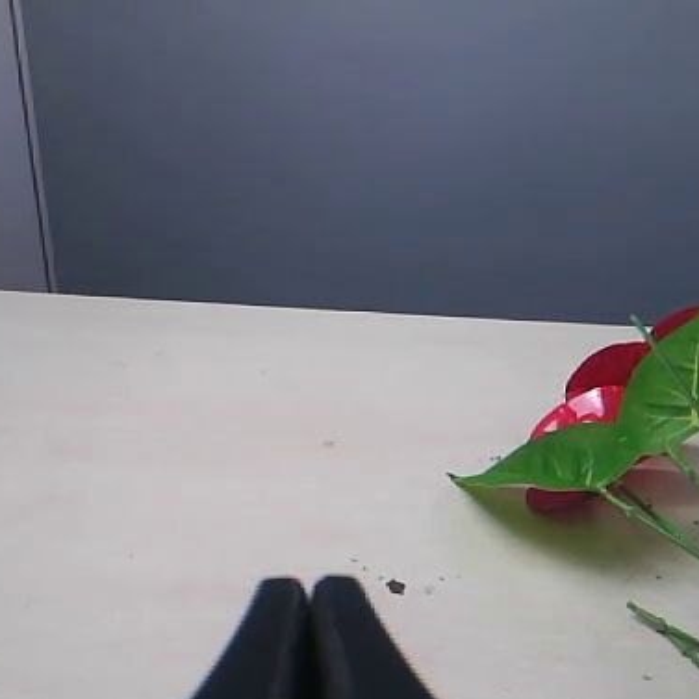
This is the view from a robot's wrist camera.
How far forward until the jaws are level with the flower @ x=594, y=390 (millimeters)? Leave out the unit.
358
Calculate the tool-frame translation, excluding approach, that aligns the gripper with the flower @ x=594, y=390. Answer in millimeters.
156 right, 92 down
